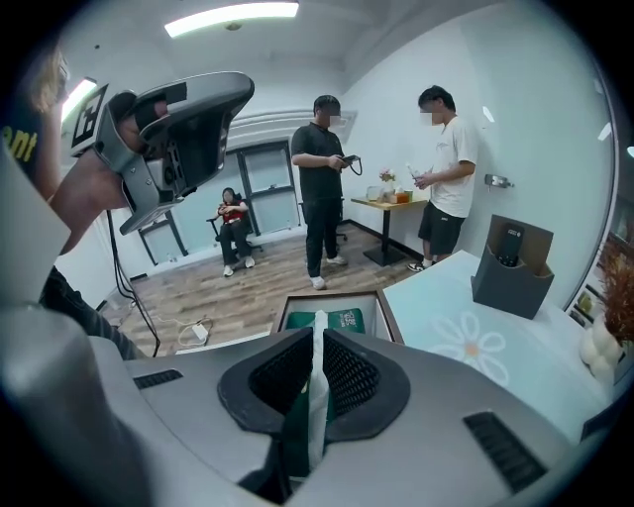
[INFO] camera depth of pixel (353, 242): 234 centimetres.
[INFO] camera depth of pixel (276, 270): 189 centimetres.
[INFO] pixel (234, 263) depth (from camera): 205 centimetres.
[INFO] distance pixel (234, 263) to pixel (302, 269): 107 centimetres.
[INFO] depth at pixel (302, 269): 185 centimetres.
